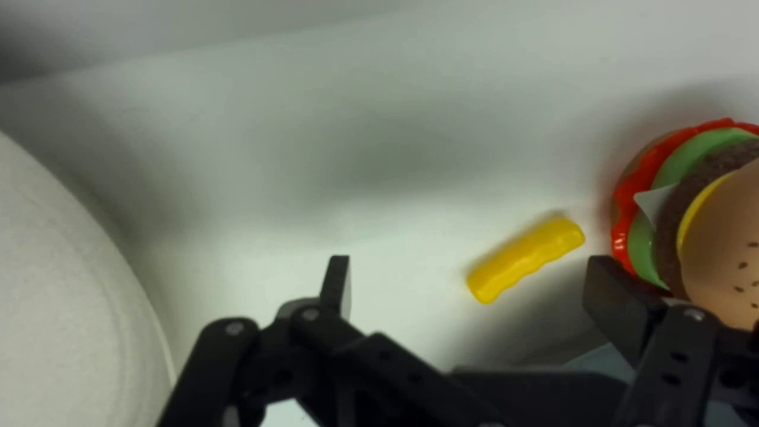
**Question:** How long is it, the toy fries? In meters, please.
**Answer:** ~0.053 m

**Question:** As seen in the photo, which lies farther from the camera: the toy burger or the toy fries?
**Answer:** the toy fries

**Question:** Planning a pinch grasp on the toy fries: how wide is it? In meters, please.
**Answer:** ~0.015 m

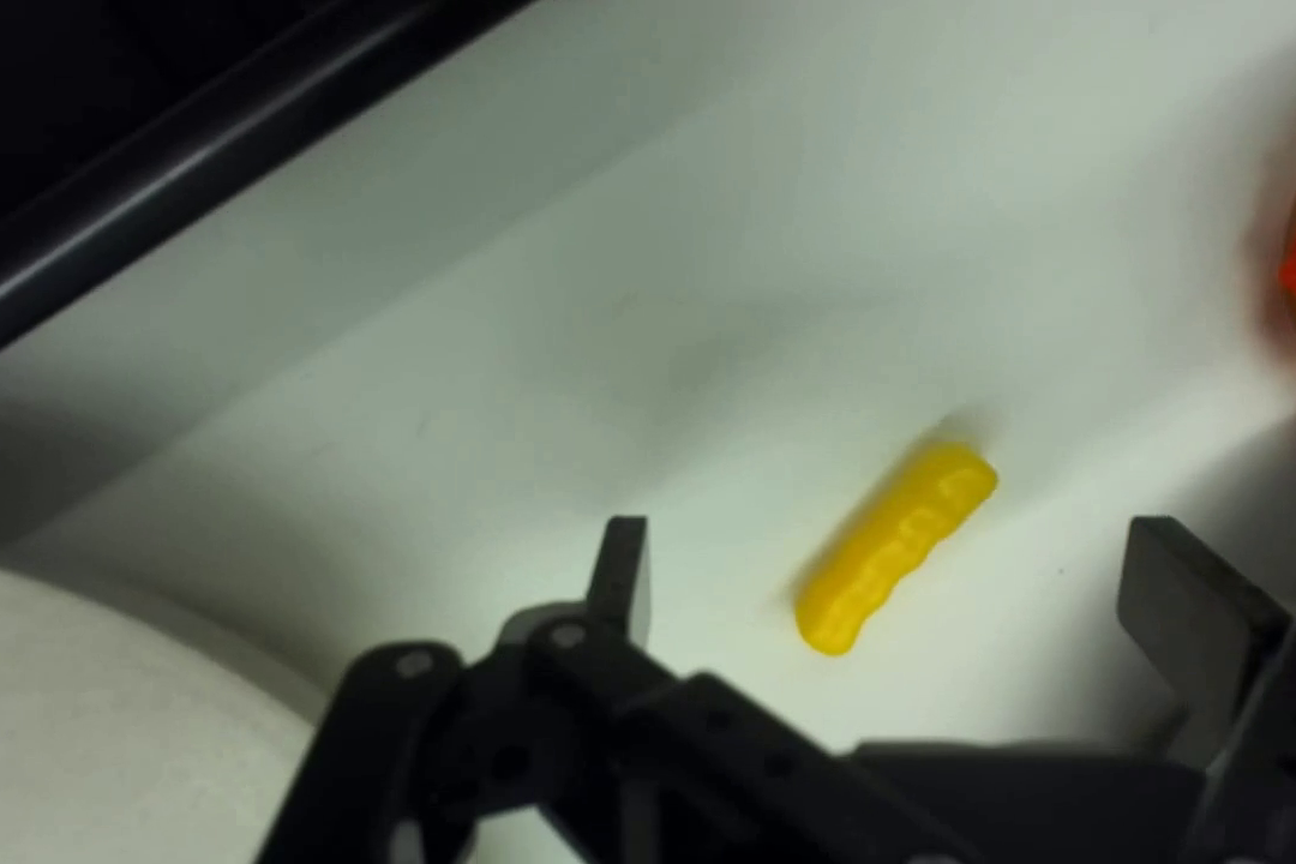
**Question:** How long is it, the toy fry? In meters, please.
**Answer:** ~0.053 m

**Question:** Planning a pinch grasp on the toy fry: how wide is it? In meters, please.
**Answer:** ~0.016 m

